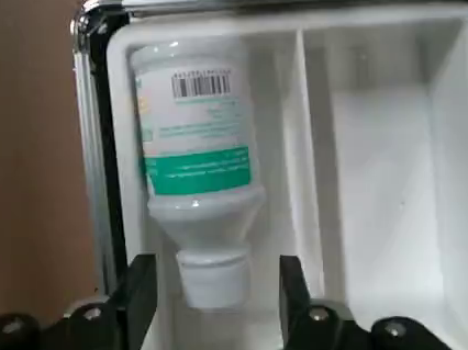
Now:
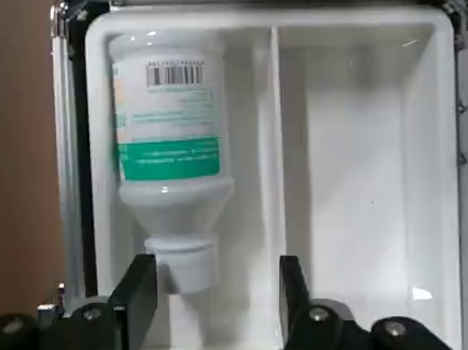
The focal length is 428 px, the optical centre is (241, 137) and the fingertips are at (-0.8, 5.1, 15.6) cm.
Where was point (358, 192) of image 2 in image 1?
[389, 193]
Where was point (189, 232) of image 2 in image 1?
[221, 245]
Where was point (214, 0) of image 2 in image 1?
[236, 6]
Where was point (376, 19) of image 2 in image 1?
[402, 16]
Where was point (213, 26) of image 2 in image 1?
[237, 33]
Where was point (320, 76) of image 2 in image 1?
[346, 76]
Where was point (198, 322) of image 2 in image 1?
[229, 334]
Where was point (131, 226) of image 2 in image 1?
[161, 241]
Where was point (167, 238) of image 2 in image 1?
[199, 252]
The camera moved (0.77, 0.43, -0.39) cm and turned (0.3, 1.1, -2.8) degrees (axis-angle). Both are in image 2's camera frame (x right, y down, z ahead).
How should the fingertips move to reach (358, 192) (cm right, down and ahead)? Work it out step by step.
Match in image 1: (389, 193)
Lens distortion: small
Without the rotation = (389, 193) rotated by (-0.3, -1.1, 2.8) degrees = (377, 202)
Disparity in x = 377 - 358 = 19 px
Pixels from centre = 377 - 241 = 136 px
Depth = (focal length · move right - pixels from centre · move ahead) / disparity = (428 · 0.77 - 136 · (-0.39)) / 19 = (329.56 - (-53.04)) / 19 = 382.6 / 19 = 20.1 cm
Right of the camera = (x - centre x) · depth / focal length = (358 - 241) · 20.1 / 428 = 5.5 cm
Down from the camera = (y - centre y) · depth / focal length = (192 - 137) · 20.1 / 428 = 2.6 cm
From the fingertips = (right, down, depth) - fingertips = (5.5, 2.6, 20.1) - (-0.8, 5.1, 15.6) = (6.3, -2.5, 4.5) cm
Between the fingers? no
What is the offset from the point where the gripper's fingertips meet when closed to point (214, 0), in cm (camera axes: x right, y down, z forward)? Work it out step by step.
Match in image 1: (236, 6)
Lens distortion: small
Without the rotation = (236, 6) rotated by (-0.3, -1.1, 2.8) degrees = (234, 8)
Disparity in x = 234 - 214 = 20 px
Pixels from centre = 234 - 241 = -7 px
Depth = (focal length · move right - pixels from centre · move ahead) / disparity = (428 · 0.77 - (-7) · (-0.39)) / 20 = (329.56 - 2.73) / 20 = 326.83 / 20 = 16.3 cm
Right of the camera = (x - centre x) · depth / focal length = (214 - 241) · 16.3 / 428 = -1.0 cm
Down from the camera = (y - centre y) · depth / focal length = (0 - 137) · 16.3 / 428 = -5.2 cm
From the fingertips = (right, down, depth) - fingertips = (-1.0, -5.2, 16.3) - (-0.8, 5.1, 15.6) = (-0.2, -10.3, 0.7) cm
Between the fingers? no
